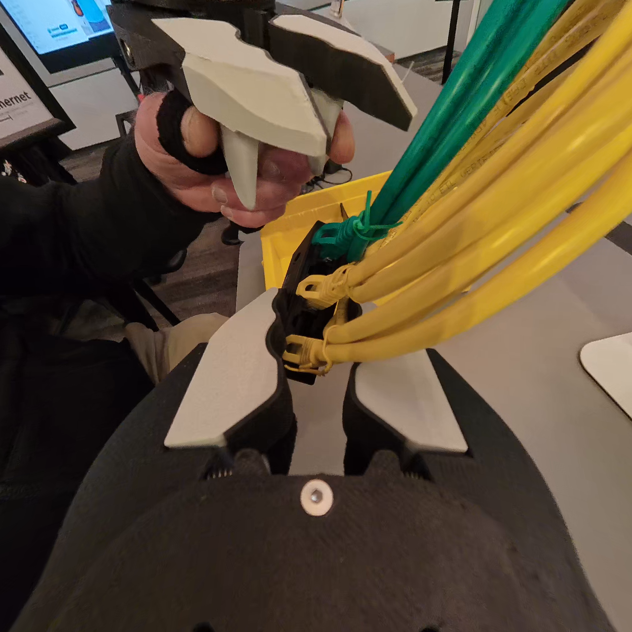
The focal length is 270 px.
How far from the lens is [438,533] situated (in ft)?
0.148

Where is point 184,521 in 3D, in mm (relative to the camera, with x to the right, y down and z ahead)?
(-23, 36, 46)

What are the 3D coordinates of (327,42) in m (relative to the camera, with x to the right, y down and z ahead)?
(0.005, -0.111, 0.107)

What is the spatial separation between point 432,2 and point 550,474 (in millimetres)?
5376

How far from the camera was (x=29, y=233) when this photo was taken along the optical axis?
0.901 ft

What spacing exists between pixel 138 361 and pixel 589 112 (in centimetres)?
45.8

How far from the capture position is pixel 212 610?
0.122ft

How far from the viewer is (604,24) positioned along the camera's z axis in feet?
0.226

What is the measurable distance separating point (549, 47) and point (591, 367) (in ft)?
1.100

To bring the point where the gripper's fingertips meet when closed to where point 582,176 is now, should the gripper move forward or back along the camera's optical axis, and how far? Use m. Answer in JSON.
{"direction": "back", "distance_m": 0.102}

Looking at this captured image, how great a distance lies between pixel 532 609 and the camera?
3.8 centimetres

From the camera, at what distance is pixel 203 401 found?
7.1 cm

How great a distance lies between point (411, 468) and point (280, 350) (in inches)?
2.39

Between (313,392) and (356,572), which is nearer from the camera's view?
(356,572)

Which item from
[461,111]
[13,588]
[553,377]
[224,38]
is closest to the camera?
[461,111]

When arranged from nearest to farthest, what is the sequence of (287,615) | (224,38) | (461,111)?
(287,615) < (461,111) < (224,38)

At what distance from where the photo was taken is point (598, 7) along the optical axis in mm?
68

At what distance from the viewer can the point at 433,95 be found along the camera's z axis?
91.8 cm

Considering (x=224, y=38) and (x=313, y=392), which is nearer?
(x=224, y=38)

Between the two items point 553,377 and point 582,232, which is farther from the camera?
point 553,377

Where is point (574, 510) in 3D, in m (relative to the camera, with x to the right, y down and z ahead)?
(0.216, 0.162, 0.221)

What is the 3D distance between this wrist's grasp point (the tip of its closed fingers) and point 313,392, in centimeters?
21.3

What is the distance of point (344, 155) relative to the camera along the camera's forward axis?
14.4 centimetres

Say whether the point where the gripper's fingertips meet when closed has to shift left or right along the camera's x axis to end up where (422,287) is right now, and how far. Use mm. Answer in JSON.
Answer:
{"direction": "right", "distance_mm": 24}

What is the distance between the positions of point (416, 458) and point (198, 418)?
0.177ft

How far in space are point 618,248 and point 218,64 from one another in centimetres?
54.8

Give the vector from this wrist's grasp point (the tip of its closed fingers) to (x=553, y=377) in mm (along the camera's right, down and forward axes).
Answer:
(258, 77, 145)
